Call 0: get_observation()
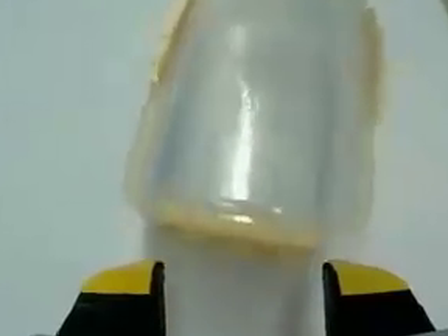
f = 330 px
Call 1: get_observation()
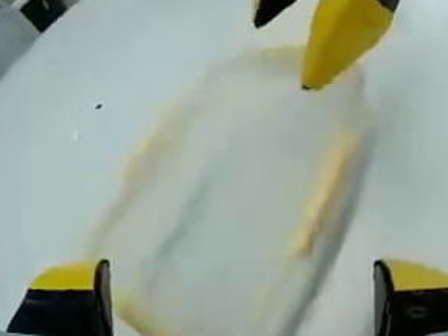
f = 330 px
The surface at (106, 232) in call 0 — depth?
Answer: 20.0cm
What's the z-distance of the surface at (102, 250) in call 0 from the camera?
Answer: 19.6cm
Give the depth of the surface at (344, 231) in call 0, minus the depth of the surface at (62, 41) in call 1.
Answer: -45.8cm
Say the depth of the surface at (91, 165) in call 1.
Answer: 33.0cm
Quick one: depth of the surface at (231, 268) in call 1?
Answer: 20.8cm
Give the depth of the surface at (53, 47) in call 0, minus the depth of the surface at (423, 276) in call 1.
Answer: 15.1cm
